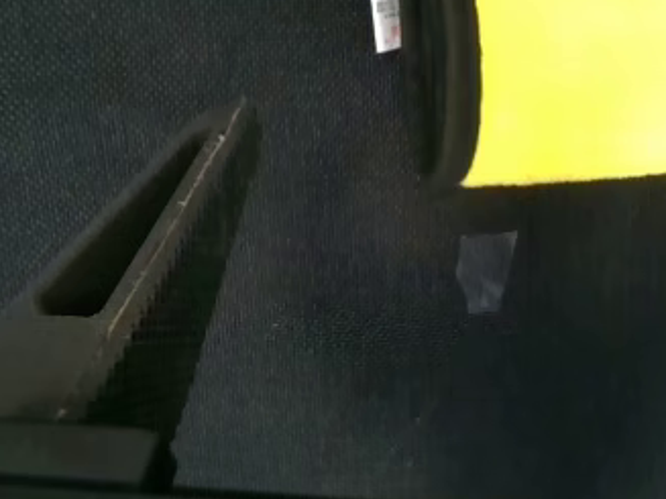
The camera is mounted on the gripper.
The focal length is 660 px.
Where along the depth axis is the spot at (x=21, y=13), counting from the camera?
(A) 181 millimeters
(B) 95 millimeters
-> A
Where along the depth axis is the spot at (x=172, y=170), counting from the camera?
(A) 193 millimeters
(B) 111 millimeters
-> B
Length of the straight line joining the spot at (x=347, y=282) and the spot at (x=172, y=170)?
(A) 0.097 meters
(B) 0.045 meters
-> A
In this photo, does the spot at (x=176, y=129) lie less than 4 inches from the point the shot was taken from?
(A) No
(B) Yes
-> A
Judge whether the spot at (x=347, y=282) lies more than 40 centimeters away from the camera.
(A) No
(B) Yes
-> A
